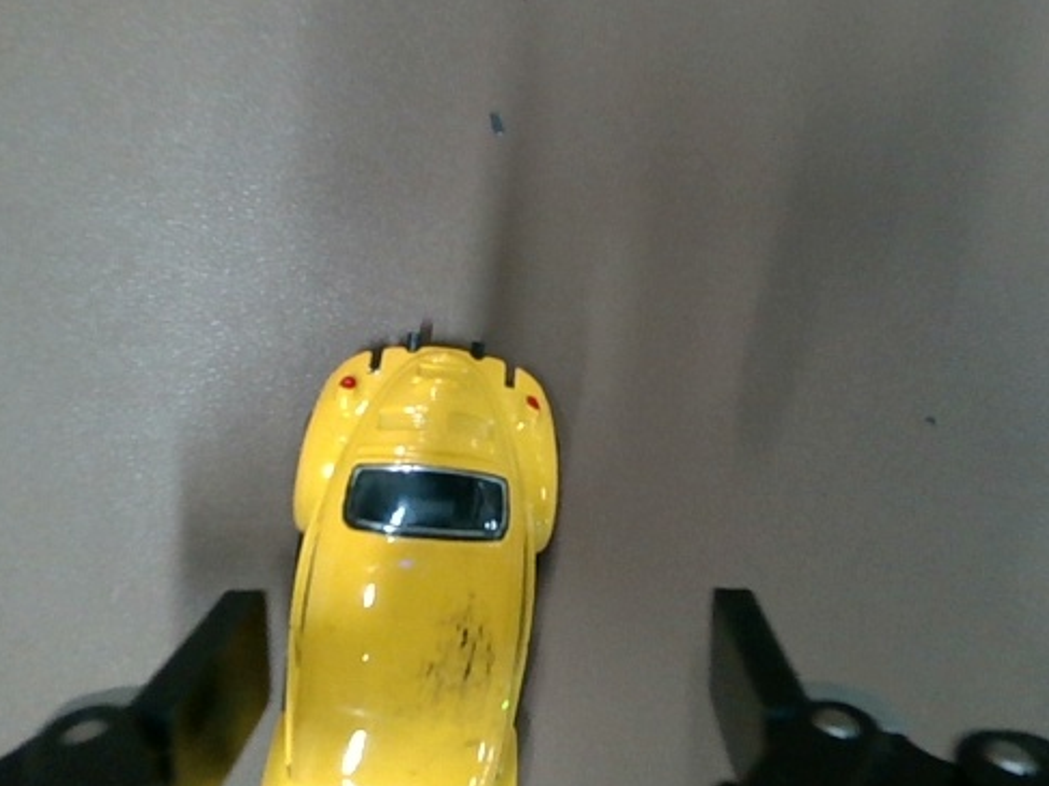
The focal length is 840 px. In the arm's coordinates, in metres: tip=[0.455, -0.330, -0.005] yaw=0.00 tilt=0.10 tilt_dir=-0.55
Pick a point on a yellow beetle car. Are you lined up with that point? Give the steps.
Yellow beetle car: pixel (423, 498)
Where the gripper would land: (490, 613)
Gap right in the image ≈ -0.011 m
Gap up in the image ≈ 0.035 m
Image right, in the arm's axes = (cos(yaw), sin(yaw)) = (cos(0.00), sin(0.00)) = (1.000, 0.000)
Image up, in the arm's axes = (-sin(yaw), cos(yaw)) = (0.000, 1.000)
Move = gap right · image right + gap up · image up = -0.011 · (1.000, 0.000) + 0.035 · (0.000, 1.000) = (-0.011, 0.035) m
New position = tip + move = (0.455, -0.330) + (-0.011, 0.035) = (0.444, -0.295) m
Length of the move = √((-0.011)² + 0.035²) = 0.037 m
Lined up (within 0.02 m)? 0.037 ≥ 0.02, so no
